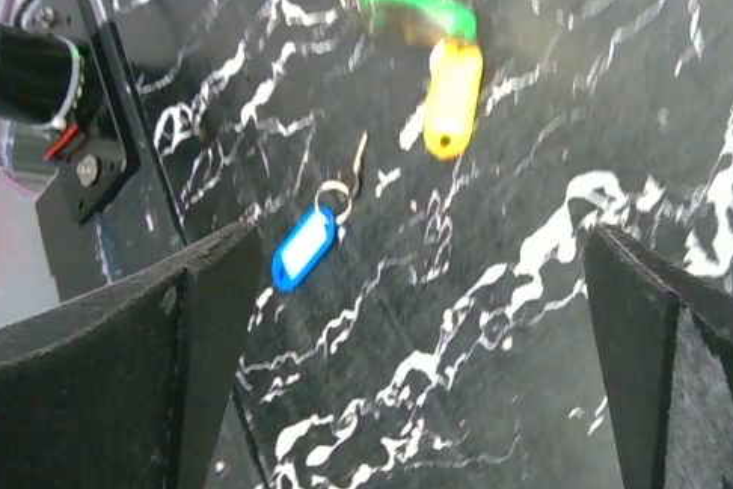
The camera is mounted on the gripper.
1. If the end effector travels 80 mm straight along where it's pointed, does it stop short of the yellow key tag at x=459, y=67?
yes
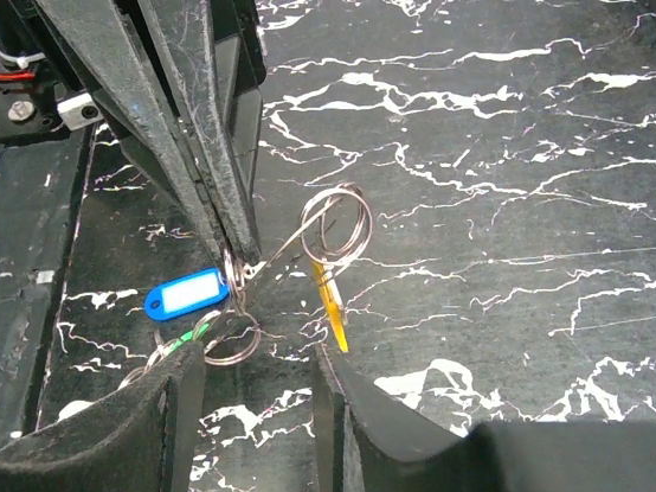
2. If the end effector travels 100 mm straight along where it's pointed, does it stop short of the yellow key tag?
no
